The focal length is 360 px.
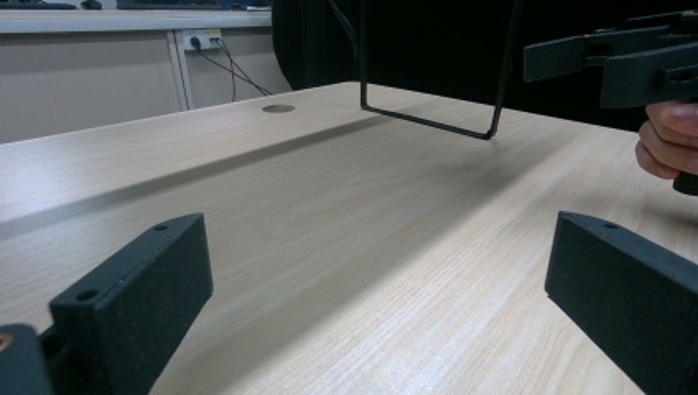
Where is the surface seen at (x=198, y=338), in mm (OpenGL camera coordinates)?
(-73, -68, -172)

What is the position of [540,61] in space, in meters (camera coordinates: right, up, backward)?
(0.193, 0.137, -0.358)

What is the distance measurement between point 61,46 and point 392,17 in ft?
3.791

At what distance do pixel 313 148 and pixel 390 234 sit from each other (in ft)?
0.633

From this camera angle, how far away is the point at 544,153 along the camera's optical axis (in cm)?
41.4

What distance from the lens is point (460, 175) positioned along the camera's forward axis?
358mm

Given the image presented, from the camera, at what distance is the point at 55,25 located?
117.7 cm

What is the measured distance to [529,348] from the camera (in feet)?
0.559

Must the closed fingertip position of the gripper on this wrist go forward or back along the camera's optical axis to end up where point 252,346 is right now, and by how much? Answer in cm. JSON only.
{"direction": "forward", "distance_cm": 5.4}

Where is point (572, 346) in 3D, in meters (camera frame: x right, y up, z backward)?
(0.108, -0.072, -0.172)

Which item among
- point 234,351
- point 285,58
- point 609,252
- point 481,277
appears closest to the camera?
point 609,252

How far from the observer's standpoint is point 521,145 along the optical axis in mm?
436

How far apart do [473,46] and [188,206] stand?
3.453 feet

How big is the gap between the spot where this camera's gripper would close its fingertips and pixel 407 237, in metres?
0.147

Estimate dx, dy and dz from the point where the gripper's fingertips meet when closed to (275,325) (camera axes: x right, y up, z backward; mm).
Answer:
(-47, -57, -67)

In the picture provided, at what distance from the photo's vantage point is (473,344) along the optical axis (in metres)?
0.172

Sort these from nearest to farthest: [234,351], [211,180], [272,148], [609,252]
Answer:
1. [609,252]
2. [234,351]
3. [211,180]
4. [272,148]

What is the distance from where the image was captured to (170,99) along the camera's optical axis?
1.539 metres

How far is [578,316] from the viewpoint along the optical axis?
0.292 ft

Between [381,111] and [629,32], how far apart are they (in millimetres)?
312

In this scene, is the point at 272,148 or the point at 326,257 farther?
the point at 272,148

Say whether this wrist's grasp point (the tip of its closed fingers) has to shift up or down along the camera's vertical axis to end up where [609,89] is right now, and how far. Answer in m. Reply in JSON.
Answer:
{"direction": "up", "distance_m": 0.087}

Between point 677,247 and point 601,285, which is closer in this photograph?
point 601,285

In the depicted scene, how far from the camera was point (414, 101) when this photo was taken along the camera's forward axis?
2.098ft

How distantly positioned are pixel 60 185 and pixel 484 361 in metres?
0.368

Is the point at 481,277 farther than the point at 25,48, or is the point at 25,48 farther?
the point at 25,48

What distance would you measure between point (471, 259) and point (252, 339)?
0.143 metres
